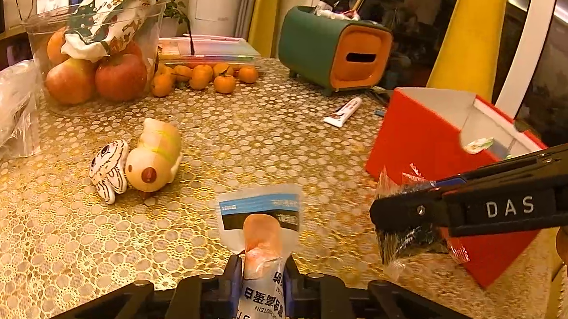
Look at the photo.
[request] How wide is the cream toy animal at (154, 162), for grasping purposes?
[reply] 4.4 cm.
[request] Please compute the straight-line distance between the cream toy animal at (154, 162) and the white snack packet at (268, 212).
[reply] 14.6 cm.
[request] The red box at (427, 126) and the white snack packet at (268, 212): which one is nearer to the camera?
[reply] The white snack packet.
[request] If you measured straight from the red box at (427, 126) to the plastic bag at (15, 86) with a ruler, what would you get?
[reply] 50.4 cm.
